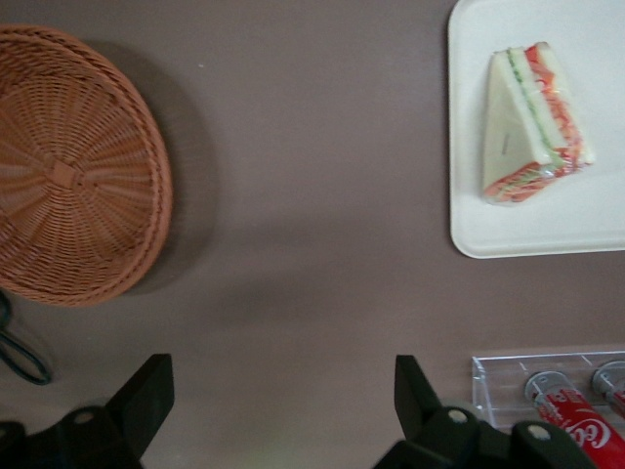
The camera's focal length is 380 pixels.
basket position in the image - (73, 176)
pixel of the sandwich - (530, 125)
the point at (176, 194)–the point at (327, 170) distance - 18 cm
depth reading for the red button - Not in frame
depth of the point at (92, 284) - 44 cm
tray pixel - (469, 210)
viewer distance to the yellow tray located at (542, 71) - Not found
